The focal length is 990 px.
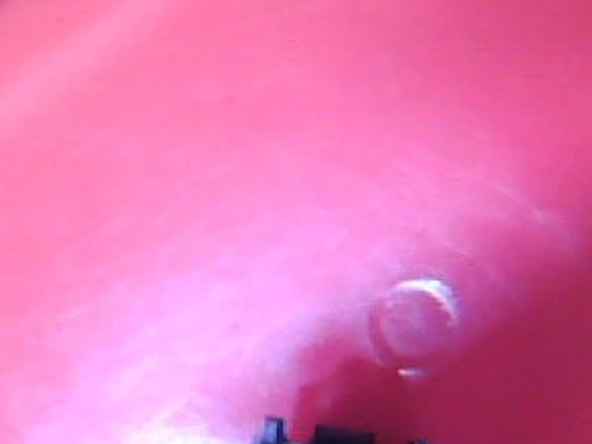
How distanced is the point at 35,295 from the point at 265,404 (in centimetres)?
5.0

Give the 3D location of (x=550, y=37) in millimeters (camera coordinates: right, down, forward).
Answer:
(44, -32, 177)

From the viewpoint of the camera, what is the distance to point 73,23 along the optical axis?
19.4cm

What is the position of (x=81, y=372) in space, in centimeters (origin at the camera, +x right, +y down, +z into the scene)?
(-4.1, 2.9, 19.0)

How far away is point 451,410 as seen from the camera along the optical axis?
17.7 centimetres

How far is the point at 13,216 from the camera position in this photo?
7.65 inches

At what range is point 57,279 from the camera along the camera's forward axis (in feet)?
0.630

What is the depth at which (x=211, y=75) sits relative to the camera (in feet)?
0.617

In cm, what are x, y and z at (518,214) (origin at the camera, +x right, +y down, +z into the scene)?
(3.9, -0.1, 17.6)

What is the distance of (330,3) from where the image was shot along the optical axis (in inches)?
7.25

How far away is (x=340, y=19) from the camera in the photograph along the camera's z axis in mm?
184

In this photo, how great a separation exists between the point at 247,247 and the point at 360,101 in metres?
0.034

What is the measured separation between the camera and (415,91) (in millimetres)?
181

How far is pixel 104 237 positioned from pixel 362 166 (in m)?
0.051

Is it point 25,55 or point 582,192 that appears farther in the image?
point 25,55

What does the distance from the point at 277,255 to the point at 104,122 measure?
0.043 m

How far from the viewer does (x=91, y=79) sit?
0.192 meters

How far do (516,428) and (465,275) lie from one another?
0.093 ft

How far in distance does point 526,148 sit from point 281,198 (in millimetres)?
44
